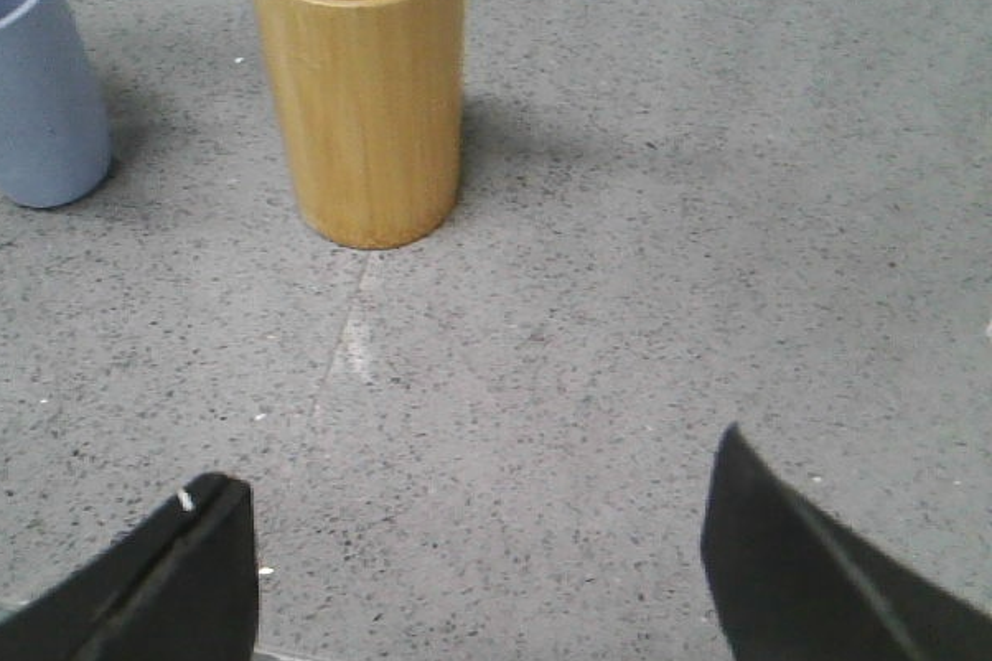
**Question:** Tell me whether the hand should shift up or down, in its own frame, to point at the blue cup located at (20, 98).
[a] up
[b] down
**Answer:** [a]

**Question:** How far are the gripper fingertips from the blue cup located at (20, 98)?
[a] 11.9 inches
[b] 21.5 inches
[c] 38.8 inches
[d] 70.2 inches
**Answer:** [a]

